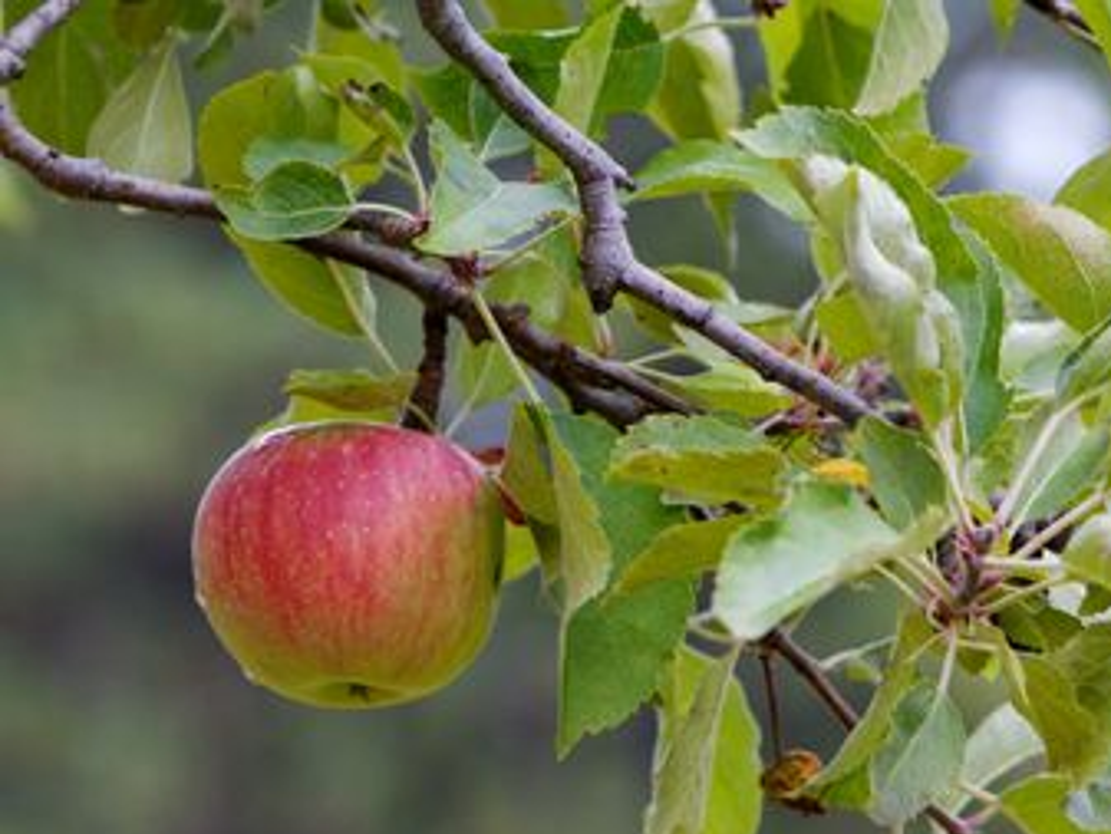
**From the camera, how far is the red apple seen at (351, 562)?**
approx. 0.977 metres

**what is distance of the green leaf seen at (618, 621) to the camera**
approx. 0.904 metres

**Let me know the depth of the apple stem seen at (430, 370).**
approx. 0.996 metres

